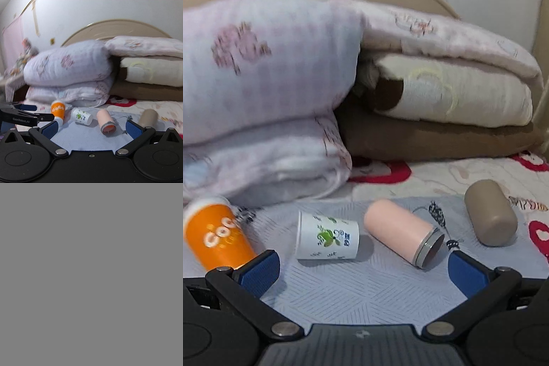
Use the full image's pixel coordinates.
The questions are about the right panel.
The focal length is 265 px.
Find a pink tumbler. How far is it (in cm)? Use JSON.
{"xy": [401, 238], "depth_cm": 35.1}
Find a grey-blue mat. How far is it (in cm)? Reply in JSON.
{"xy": [358, 290], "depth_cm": 32.6}
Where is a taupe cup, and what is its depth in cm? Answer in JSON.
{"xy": [492, 217], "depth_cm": 37.9}
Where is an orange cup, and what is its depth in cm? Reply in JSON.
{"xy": [216, 238], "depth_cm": 28.1}
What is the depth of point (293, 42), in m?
0.320
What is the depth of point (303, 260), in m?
0.354
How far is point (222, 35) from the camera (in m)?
0.283
